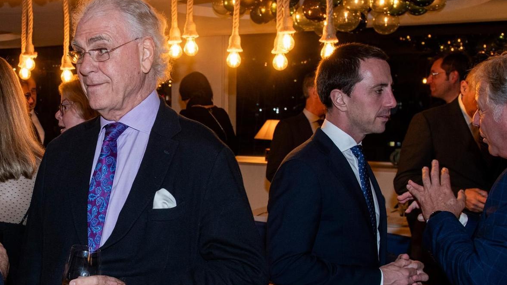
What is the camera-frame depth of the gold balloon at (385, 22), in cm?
596.5
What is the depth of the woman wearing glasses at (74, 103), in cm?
353.7
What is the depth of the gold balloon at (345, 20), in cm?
570.7
